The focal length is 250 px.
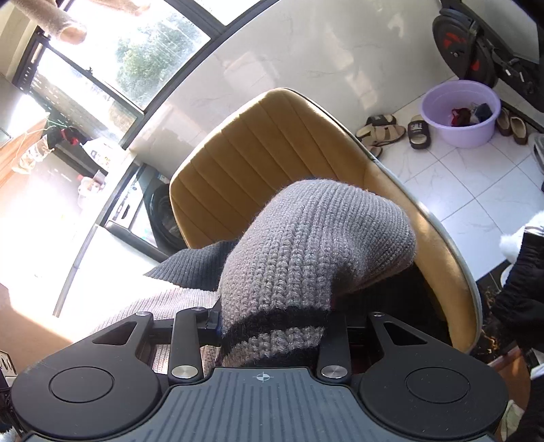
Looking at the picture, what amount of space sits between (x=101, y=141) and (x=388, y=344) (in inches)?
83.45

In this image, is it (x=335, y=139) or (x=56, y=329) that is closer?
(x=335, y=139)

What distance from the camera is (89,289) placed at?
0.888 m

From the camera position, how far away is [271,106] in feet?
1.357

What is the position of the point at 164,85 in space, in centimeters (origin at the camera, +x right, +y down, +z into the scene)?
(-63.2, -96.6, 137.8)

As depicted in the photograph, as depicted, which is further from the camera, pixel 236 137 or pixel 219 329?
pixel 236 137

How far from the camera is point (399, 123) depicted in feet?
4.070

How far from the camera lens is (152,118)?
1382mm

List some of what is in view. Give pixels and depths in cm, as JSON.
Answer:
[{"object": "chair", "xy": [258, 149], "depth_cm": 45.1}, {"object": "purple basin", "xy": [462, 133], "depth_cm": 76.2}, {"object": "slipper", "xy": [419, 131], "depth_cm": 103.3}]

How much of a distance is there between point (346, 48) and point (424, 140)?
66.3 cm

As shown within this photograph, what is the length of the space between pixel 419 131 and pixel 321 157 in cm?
100.2

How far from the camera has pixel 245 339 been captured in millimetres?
76

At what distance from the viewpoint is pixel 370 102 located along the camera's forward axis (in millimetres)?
1304

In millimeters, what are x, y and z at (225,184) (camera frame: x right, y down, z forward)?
(-69, -94, 493)

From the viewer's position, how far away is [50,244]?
927 millimetres

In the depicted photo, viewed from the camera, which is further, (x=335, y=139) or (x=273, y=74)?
(x=273, y=74)

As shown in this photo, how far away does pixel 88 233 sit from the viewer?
39.50 inches

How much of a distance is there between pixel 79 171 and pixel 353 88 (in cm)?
203.6
